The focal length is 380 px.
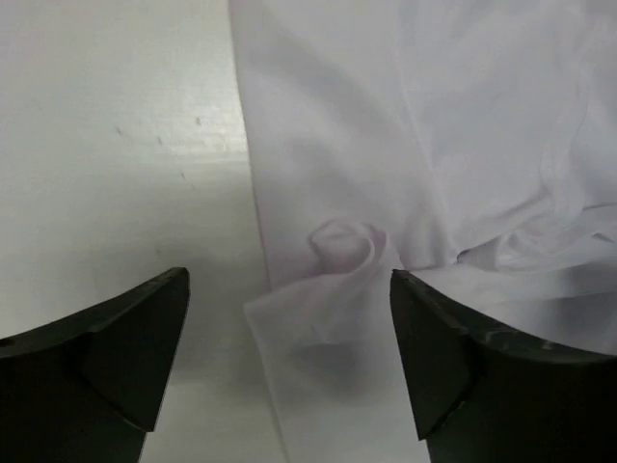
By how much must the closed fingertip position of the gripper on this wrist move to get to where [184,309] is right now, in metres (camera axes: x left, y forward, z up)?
(0.042, 0.003, -0.013)

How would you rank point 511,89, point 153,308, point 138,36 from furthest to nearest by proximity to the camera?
point 511,89
point 138,36
point 153,308

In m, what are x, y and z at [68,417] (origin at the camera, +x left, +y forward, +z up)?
(0.049, 0.078, -0.038)

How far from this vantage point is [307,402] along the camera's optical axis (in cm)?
21.7

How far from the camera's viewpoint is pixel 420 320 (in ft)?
0.38

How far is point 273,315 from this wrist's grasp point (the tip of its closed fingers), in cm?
6.3

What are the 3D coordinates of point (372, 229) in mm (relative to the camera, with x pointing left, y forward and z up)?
(-39, 206, 3)

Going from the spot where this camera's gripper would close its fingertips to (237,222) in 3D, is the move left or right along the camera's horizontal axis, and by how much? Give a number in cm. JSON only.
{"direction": "left", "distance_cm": 2.7}

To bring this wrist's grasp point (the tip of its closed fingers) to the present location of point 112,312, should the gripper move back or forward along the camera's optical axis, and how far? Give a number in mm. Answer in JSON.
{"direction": "back", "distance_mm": 51}

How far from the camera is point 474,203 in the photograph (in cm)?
21.2

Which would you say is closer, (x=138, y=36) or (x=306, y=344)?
(x=138, y=36)

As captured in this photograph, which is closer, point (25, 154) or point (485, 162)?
point (25, 154)

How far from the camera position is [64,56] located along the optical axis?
6.74 inches

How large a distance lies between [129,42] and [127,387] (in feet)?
0.50

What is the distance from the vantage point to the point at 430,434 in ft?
0.35

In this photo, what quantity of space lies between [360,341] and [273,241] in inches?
3.02

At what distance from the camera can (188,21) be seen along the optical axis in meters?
0.18

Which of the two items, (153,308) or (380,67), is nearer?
(153,308)

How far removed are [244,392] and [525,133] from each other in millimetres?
213

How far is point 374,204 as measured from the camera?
20.4 centimetres

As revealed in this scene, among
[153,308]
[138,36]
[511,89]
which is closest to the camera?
[153,308]

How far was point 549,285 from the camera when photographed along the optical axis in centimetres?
22.8

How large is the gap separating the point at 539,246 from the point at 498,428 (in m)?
0.19

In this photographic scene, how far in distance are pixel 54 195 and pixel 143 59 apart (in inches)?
3.05

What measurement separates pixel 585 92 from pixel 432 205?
0.356 ft

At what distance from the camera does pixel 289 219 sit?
198mm

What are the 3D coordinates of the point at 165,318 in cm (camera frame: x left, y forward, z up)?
(4.7, 13.1, -2.9)
